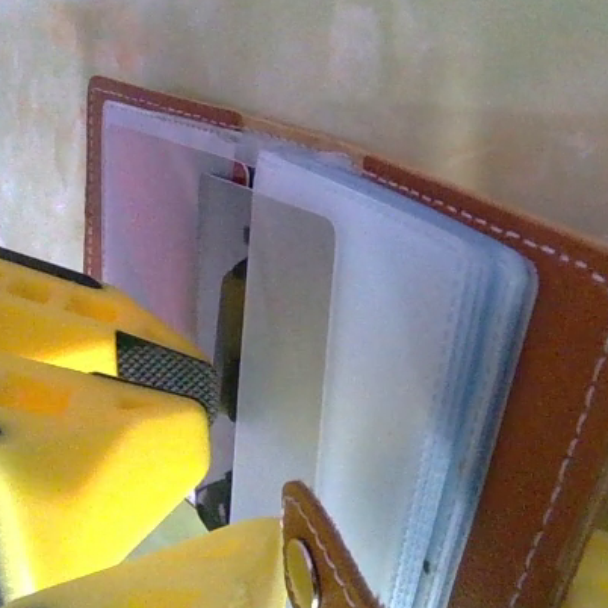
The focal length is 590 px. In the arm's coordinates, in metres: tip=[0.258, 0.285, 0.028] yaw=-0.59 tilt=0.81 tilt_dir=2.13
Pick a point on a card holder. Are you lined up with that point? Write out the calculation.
Card holder: pixel (564, 403)
Going straight down, the gripper lands at: (397, 541)
Offset right in the picture: about 0.030 m
Offset up in the picture: about 0.029 m
Picture right, in the arm's axes = (cos(yaw), sin(yaw)) = (cos(-0.59), sin(-0.59)) = (0.831, -0.556)
Picture up, in the arm's axes = (-sin(yaw), cos(yaw)) = (0.556, 0.831)
Move = offset right * picture right + offset up * picture up = 0.030 * (0.831, -0.556) + 0.029 * (0.556, 0.831) = (0.041, 0.007) m
New position = tip + move = (0.258, 0.285) + (0.041, 0.007) = (0.299, 0.292) m
Length of the move = sqrt(0.041^2 + 0.007^2) = 0.042 m
Lined up (within 0.02 m)? 0.042 >= 0.02, so no
